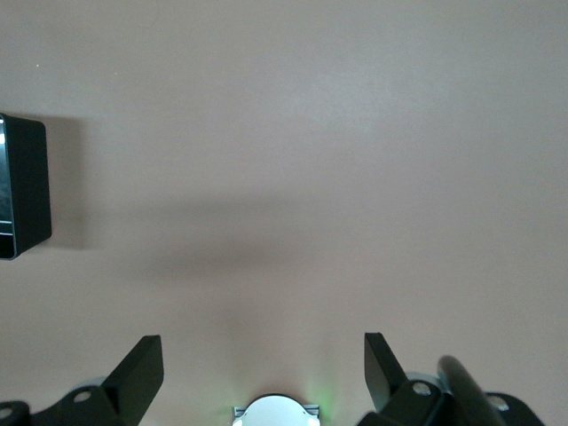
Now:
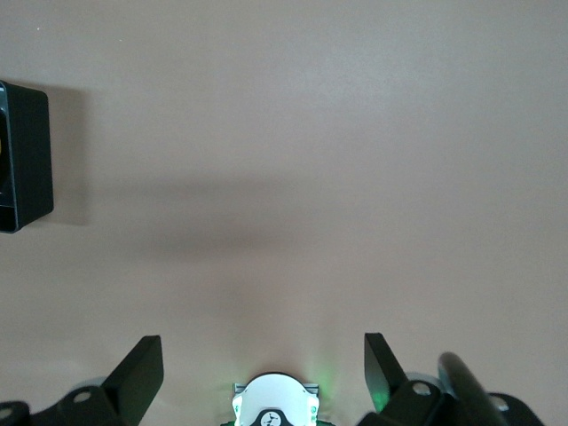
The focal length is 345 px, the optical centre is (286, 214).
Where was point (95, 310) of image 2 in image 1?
[92, 335]
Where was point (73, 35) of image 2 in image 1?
[71, 70]
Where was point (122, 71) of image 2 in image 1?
[117, 101]
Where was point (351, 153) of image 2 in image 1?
[341, 173]
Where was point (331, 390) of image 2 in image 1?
[332, 411]
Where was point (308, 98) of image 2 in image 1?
[297, 121]
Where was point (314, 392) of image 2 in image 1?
[315, 413]
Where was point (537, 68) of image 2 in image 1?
[514, 87]
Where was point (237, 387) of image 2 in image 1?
[237, 411]
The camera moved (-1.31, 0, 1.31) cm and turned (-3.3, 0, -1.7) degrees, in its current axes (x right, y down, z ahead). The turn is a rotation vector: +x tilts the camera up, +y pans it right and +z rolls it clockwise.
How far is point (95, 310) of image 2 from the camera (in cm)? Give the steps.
Match in image 1: (92, 335)
Lens distortion: small
With the camera's turn undone = (92, 335) rotated by (3.3, 0, 1.7) degrees = (92, 307)
Parallax in x = 92 − 95 = -3 px, too small to triangulate
Estimated depth ≈ 71.1 cm
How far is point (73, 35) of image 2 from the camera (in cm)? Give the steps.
Match in image 1: (71, 70)
Lens distortion: small
With the camera's turn undone = (71, 70) rotated by (3.3, 0, 1.7) degrees = (70, 39)
Parallax in y = 39 − 35 = 4 px, too small to triangulate
Estimated depth ≈ 57.2 cm
